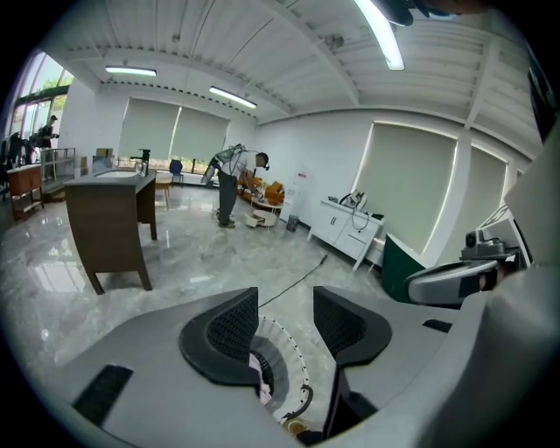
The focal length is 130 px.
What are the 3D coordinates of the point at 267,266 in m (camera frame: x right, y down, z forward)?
(-0.201, 0.471, 1.416)

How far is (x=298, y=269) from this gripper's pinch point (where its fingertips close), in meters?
1.517

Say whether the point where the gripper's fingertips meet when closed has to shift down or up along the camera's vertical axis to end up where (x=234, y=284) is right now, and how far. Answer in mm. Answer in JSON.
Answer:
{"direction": "down", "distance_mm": 476}

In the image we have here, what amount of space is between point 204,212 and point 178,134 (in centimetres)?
336.5

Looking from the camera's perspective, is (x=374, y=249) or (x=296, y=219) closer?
(x=374, y=249)

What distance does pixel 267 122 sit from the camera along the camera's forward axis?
160.49 inches

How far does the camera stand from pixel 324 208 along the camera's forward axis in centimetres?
219.4

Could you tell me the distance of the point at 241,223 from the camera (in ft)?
7.564

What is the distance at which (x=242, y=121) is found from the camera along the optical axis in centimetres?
407.5

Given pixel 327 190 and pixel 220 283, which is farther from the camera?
pixel 327 190

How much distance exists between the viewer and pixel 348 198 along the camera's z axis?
76.84 inches

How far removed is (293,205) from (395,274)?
2275 mm

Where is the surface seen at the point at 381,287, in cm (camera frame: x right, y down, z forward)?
(134.7, 90.2, 153.5)

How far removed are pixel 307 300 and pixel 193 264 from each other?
110.8 centimetres

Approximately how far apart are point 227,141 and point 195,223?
12.595ft

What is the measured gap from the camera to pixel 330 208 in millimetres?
2116

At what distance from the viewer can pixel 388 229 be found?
6.417 ft

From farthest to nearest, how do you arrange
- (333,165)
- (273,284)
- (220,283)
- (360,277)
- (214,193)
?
(214,193), (333,165), (360,277), (273,284), (220,283)

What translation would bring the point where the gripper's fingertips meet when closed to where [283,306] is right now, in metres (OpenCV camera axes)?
(-0.021, 0.623, 0.870)

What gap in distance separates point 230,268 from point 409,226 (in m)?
2.637

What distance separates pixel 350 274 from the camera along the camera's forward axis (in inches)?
66.85

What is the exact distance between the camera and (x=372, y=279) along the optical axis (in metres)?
1.685

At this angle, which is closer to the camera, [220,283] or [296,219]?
[220,283]

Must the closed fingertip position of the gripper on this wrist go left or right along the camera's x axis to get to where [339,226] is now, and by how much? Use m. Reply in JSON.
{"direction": "right", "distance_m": 0.836}

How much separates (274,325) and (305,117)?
4.144m

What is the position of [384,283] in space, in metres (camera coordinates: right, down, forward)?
(1.359, 0.817, 1.490)

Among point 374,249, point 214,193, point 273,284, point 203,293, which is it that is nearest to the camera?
point 203,293
